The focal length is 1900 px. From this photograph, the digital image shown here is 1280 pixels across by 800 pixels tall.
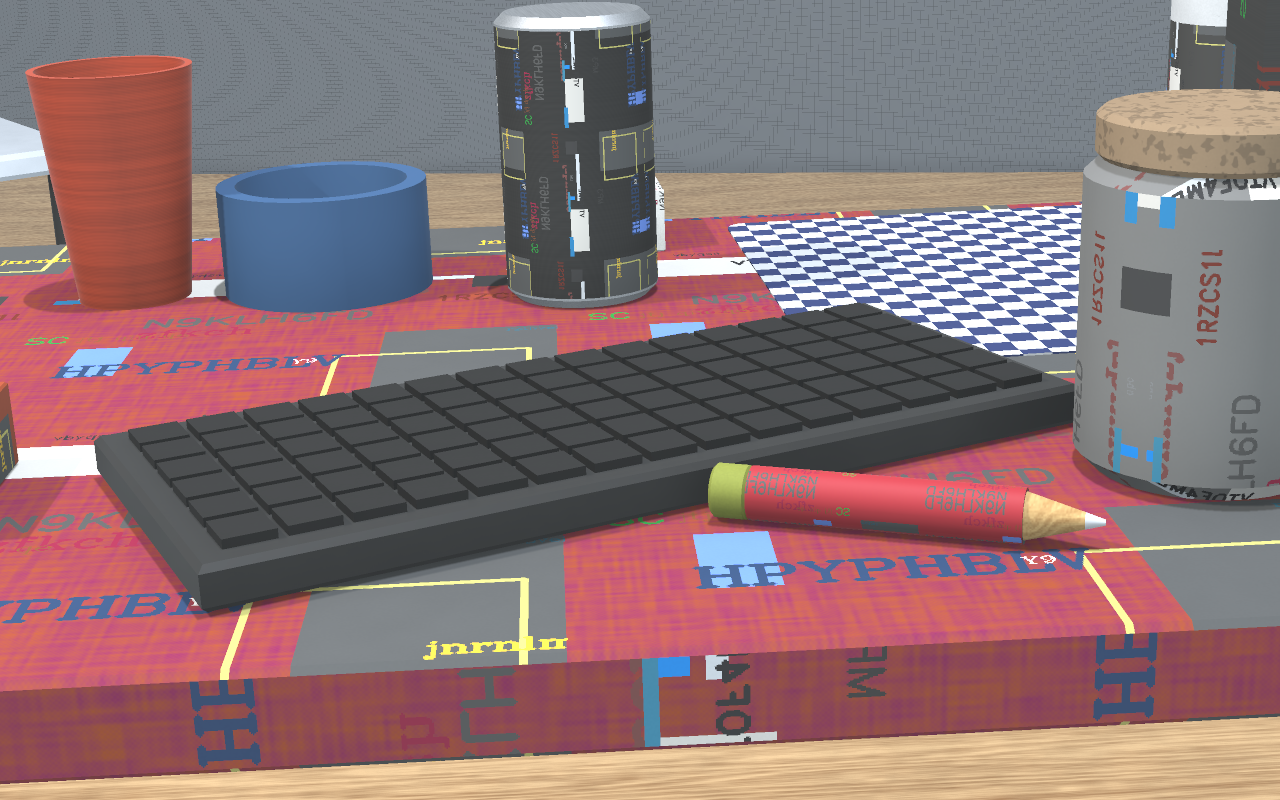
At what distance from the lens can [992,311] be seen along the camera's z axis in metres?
0.782

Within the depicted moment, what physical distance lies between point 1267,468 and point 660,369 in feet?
0.676

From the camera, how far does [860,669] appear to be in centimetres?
49.1

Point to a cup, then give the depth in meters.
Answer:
(121, 174), 0.808 meters

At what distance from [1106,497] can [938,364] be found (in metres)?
0.095

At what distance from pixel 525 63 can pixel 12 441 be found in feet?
0.871

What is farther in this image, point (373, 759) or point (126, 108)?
point (126, 108)

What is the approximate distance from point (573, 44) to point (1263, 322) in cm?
32.7

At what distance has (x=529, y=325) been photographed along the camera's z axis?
2.581ft

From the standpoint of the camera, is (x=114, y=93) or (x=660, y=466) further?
(x=114, y=93)

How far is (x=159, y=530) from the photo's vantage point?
54.8cm

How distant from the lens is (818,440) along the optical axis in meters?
0.596

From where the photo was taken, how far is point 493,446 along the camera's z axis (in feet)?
1.937

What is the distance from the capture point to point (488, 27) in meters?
4.323

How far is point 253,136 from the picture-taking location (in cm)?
448.8

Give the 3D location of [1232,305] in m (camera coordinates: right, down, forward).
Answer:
(0.171, -0.027, 0.549)

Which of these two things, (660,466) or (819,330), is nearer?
(660,466)

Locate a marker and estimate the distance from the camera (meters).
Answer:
(890, 504), 0.549 meters

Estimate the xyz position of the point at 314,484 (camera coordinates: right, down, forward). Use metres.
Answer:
(-0.097, 0.025, 0.570)
